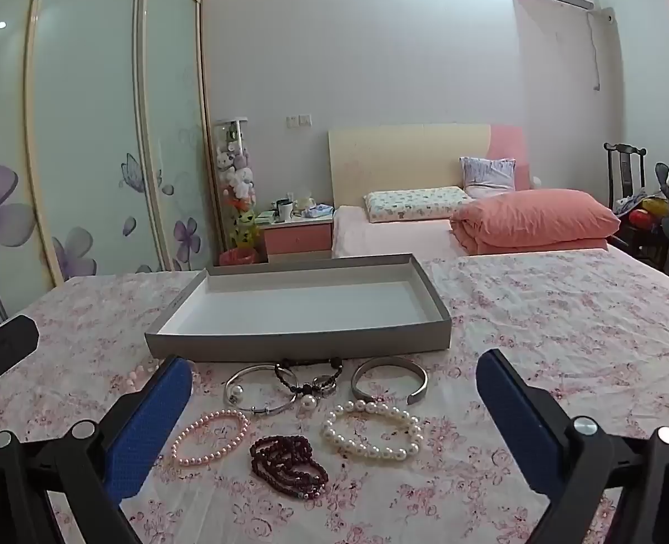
Prompt: So how far away from us is pixel (128, 390) in this picture?
Response: Roughly 1.0 feet

Prompt: What is the Euclidean distance between pixel (128, 253) and pixel (248, 55)?
Response: Roughly 5.4 feet

Prompt: Compare the depth of pixel (170, 167) and pixel (248, 55). Which is farther?
Response: Pixel (248, 55)

Prompt: How far from pixel (170, 167) is pixel (258, 190)?
Response: Roughly 2.5 feet

Prompt: How far is pixel (198, 113) from me, looking through this camera?
Response: Roughly 6.9 feet

